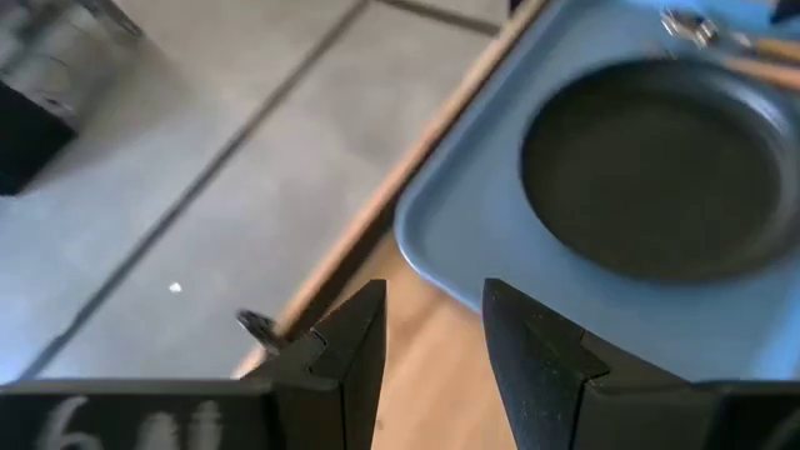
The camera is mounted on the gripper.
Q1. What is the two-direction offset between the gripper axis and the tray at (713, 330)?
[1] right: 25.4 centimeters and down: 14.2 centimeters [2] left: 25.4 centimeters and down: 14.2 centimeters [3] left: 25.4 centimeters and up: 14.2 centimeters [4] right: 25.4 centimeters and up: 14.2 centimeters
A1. 1

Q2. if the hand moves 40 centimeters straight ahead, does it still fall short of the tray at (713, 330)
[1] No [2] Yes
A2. 1

